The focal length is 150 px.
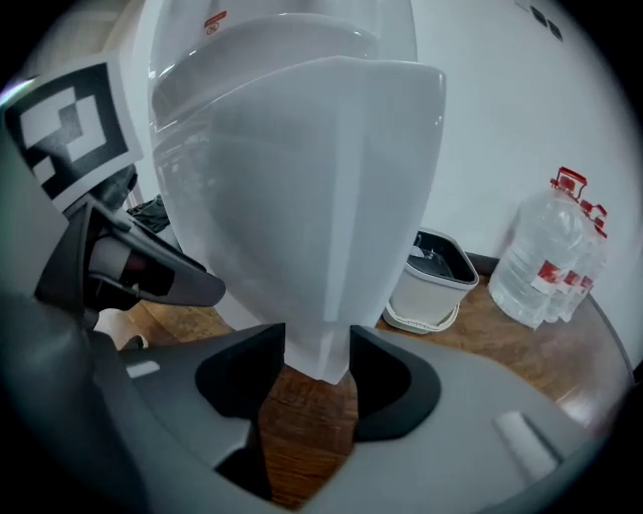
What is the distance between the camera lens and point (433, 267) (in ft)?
1.050

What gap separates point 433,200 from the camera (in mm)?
360

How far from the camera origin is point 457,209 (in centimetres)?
35.4

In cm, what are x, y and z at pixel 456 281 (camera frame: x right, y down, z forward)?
(22.5, 4.6, 20.1)

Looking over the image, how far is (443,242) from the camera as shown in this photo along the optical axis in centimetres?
35.0

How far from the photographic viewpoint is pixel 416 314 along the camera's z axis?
26.7 cm

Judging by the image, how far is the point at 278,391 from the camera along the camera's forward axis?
214mm

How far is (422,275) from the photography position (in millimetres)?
219

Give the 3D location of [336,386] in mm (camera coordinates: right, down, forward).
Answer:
(26, 242, 224)

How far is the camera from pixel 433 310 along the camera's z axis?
0.247 meters

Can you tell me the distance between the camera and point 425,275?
0.216 m

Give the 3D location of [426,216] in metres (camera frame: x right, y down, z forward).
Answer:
(0.310, -0.111, 0.390)
